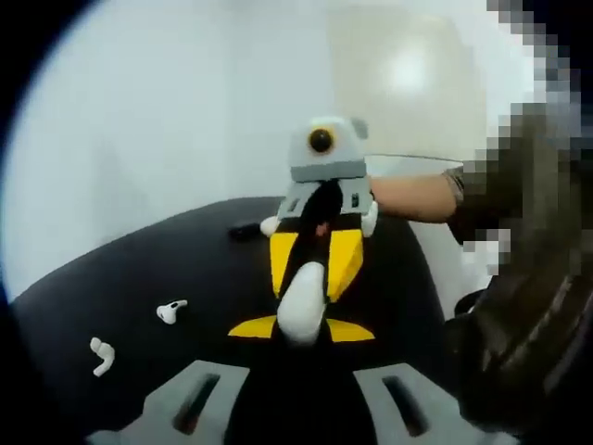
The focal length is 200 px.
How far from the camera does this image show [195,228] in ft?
1.311

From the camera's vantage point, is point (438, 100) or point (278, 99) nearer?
point (438, 100)

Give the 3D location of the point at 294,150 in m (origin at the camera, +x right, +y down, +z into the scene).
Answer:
(-0.008, -0.076, 0.182)

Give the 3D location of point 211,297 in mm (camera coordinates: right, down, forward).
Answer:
(-84, 64, 161)

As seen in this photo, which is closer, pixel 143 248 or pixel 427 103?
pixel 143 248

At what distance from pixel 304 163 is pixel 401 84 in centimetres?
67.2

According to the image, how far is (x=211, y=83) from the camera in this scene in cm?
62.0

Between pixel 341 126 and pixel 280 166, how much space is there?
64.8 centimetres

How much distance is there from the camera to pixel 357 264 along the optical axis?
0.117m

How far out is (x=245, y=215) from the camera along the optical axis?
0.483 meters

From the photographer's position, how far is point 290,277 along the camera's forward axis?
0.399ft

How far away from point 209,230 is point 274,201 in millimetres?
324

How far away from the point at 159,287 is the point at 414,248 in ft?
1.042

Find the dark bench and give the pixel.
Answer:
(121, 278)

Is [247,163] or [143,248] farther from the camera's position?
[247,163]

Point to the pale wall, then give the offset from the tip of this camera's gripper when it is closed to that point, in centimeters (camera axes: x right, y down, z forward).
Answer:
(185,103), offset (-44.5, -52.9, 41.5)

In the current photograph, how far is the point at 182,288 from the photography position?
6.72 inches

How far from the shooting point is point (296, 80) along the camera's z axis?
0.621 meters

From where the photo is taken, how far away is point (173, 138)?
538 millimetres
